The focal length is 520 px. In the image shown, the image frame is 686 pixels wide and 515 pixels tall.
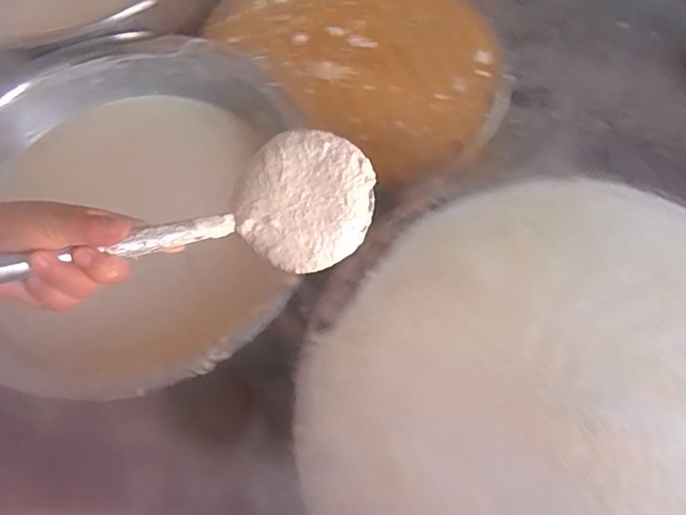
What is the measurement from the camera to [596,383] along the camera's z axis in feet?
1.882

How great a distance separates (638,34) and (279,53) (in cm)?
136.4

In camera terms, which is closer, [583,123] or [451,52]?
[451,52]

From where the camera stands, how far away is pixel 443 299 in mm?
601

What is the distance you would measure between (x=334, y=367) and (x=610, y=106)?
1499mm

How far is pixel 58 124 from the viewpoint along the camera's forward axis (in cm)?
81.3

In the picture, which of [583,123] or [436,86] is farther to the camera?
[583,123]

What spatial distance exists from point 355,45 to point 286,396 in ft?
2.437

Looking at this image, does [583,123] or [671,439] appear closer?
[671,439]

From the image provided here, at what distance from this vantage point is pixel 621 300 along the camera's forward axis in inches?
24.23

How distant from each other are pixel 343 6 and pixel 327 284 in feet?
2.360

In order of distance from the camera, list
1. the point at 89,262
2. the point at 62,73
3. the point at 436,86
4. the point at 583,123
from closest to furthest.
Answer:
the point at 89,262 < the point at 62,73 < the point at 436,86 < the point at 583,123

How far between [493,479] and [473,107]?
688 millimetres

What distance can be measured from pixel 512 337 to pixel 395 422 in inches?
6.27

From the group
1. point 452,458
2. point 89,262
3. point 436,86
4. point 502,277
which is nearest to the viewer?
point 89,262

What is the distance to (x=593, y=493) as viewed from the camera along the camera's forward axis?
20.88 inches

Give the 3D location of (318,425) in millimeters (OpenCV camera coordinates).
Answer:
(-26, 179, 554)

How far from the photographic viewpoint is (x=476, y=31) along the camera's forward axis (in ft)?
3.454

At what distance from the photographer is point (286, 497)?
1.710ft

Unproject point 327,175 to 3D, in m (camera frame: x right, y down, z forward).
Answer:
(-0.013, -0.068, 0.433)

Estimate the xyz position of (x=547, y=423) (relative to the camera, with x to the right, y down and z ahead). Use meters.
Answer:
(0.208, 0.169, 0.546)

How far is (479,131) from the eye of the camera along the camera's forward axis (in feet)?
3.162

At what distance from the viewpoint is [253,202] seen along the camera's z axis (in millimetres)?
422
